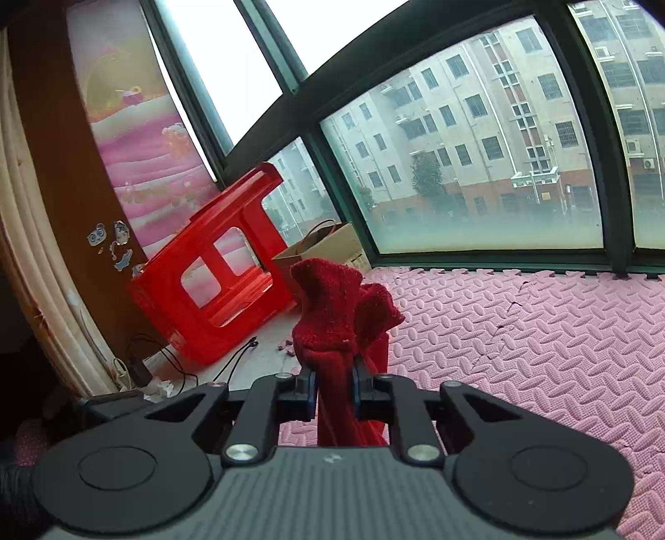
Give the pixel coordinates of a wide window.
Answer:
(479, 137)

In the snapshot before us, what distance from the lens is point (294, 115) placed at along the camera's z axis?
681mm

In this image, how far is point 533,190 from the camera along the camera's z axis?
0.41m

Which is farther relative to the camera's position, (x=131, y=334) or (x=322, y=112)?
(x=131, y=334)

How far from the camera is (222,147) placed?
1.10 meters

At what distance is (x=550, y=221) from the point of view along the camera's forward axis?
412 millimetres

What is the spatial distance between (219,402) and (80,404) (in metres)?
0.20

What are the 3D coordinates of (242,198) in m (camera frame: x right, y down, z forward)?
(-0.226, -0.227, 0.737)

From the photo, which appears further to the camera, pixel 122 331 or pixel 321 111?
pixel 122 331

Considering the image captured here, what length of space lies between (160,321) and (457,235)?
71.2 centimetres

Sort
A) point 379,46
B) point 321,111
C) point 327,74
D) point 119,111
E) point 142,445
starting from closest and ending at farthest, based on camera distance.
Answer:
point 142,445
point 379,46
point 327,74
point 321,111
point 119,111

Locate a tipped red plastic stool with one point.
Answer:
(215, 266)

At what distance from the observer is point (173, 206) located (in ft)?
3.46

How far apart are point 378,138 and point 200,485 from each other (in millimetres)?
655

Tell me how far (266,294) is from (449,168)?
527 mm

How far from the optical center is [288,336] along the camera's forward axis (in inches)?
25.71

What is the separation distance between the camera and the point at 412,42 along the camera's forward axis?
0.37 meters

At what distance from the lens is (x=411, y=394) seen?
3.35 inches

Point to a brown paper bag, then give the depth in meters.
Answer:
(320, 244), 0.685 meters

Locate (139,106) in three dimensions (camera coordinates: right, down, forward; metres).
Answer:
(-0.791, -0.747, 0.924)
